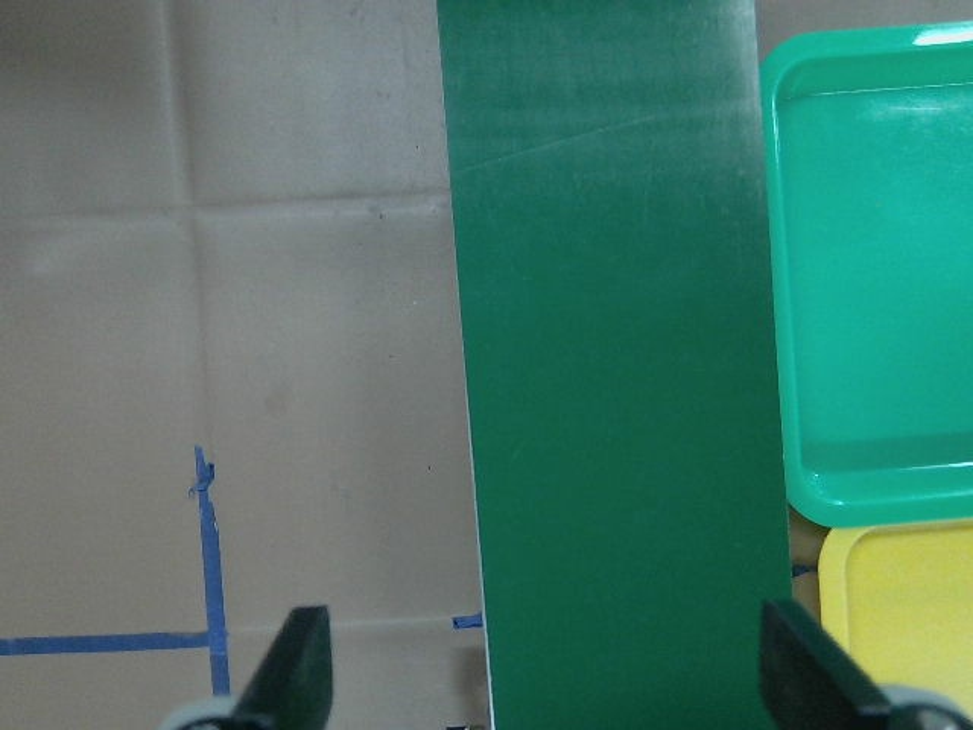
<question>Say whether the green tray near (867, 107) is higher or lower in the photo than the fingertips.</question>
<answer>higher</answer>
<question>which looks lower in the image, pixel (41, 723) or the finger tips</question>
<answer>pixel (41, 723)</answer>
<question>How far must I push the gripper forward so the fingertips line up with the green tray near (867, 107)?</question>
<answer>25.4 cm</answer>
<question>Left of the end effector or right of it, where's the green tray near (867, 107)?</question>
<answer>right</answer>
